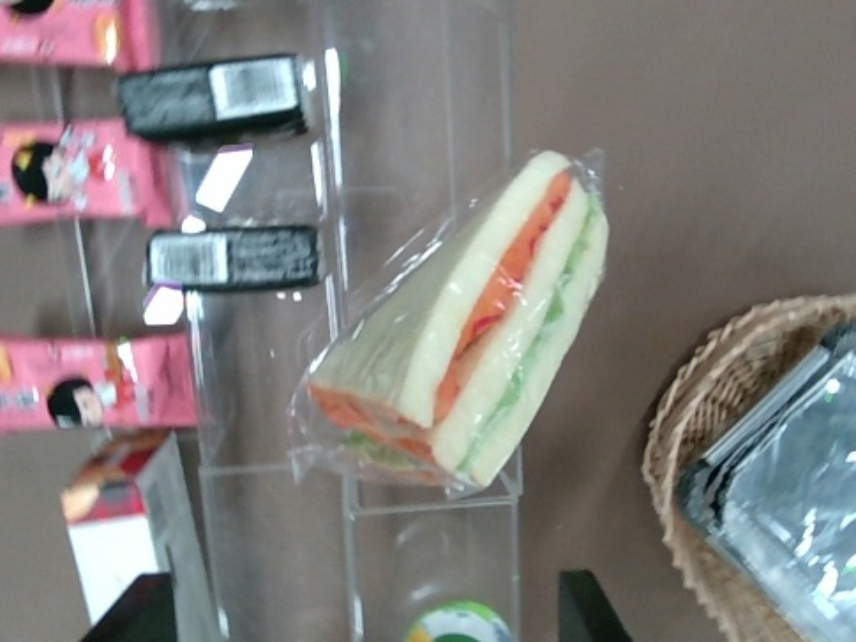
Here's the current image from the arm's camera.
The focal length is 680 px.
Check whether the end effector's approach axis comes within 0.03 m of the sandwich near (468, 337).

No.

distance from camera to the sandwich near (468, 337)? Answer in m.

0.210

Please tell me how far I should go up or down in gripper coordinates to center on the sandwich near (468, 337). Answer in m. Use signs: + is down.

-0.049

